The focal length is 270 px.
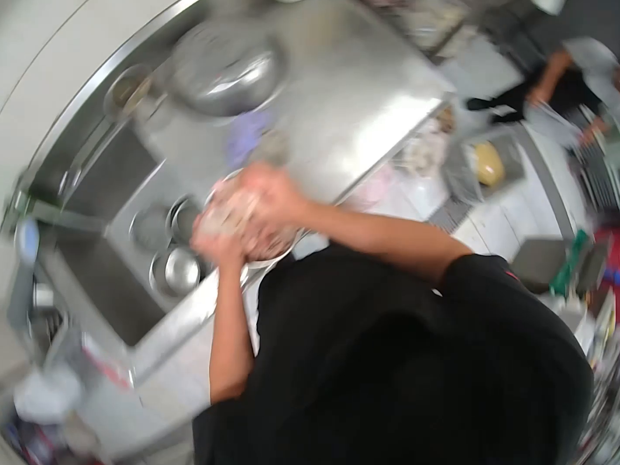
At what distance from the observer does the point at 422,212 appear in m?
1.60

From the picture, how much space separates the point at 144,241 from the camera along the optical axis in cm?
87.7

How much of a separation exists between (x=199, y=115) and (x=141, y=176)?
1.799 ft

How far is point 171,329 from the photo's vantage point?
2.118 feet

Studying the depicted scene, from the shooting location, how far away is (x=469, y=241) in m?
1.66

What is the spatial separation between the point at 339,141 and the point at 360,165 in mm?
92

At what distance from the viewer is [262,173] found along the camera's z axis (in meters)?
0.40

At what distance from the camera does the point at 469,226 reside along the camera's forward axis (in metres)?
1.61

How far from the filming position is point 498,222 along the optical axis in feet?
5.24

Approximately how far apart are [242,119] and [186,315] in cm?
54.5

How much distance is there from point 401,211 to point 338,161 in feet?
3.36

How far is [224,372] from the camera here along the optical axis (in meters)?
0.41

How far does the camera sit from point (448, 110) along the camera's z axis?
4.601 ft

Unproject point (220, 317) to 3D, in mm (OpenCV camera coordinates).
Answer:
(-157, 151, 441)

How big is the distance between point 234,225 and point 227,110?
367 mm

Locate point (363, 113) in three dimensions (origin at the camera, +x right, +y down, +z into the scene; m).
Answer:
(0.166, -0.360, 0.751)

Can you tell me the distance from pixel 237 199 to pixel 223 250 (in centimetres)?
10.0

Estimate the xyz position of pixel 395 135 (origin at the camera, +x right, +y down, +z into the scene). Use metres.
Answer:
(0.296, -0.331, 0.845)
